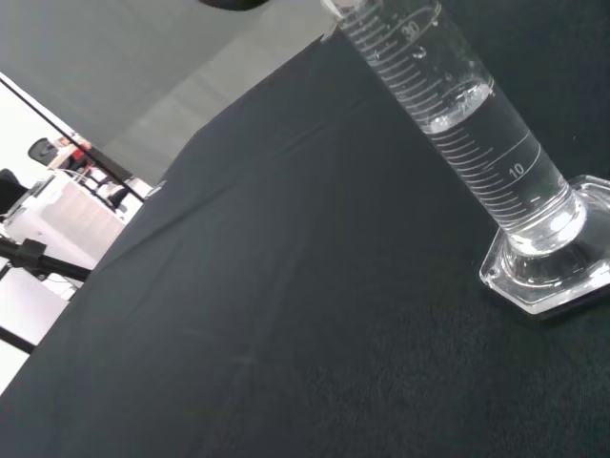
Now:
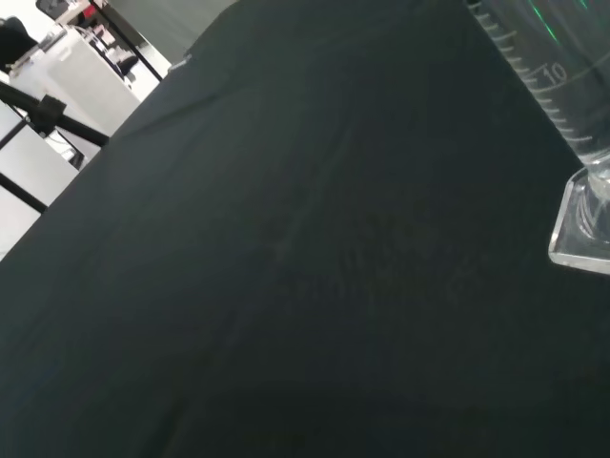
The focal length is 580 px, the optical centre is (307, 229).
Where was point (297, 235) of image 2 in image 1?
[263, 347]
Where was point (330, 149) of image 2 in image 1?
[290, 253]
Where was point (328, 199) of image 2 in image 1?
[291, 305]
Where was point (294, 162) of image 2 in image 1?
[259, 271]
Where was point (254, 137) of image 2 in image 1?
[222, 252]
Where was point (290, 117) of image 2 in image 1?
[253, 227]
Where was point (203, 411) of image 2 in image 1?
out of view
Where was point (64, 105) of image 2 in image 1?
[44, 246]
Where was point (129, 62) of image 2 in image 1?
[119, 195]
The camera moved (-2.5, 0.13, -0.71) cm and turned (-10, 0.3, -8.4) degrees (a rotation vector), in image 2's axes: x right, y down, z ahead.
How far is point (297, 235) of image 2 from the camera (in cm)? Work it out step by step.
In image 1: (263, 347)
Lens distortion: small
With the camera's turn undone = (263, 347) rotated by (10, -0.3, 8.4) degrees = (252, 237)
Parallax in x = 252 - 297 = -45 px
Pixels from centre = 252 - 307 = -55 px
Depth = (focal length * move right - pixels from centre * move ahead) / parallax = (580 * (-2.5) - (-55) * (-0.71)) / (-45) = (-1450 - 39.05) / (-45) = -1489.05 / (-45) = 33.1 cm
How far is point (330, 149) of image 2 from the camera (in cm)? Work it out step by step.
In image 1: (290, 253)
Lens distortion: small
With the camera's turn undone = (290, 253) rotated by (10, -0.3, 8.4) degrees = (291, 149)
Parallax in x = 291 - 330 = -39 px
Pixels from centre = 291 - 307 = -16 px
Depth = (focal length * move right - pixels from centre * move ahead) / parallax = (580 * (-2.5) - (-16) * (-0.71)) / (-39) = (-1450 - 11.36) / (-39) = -1461.36 / (-39) = 37.5 cm
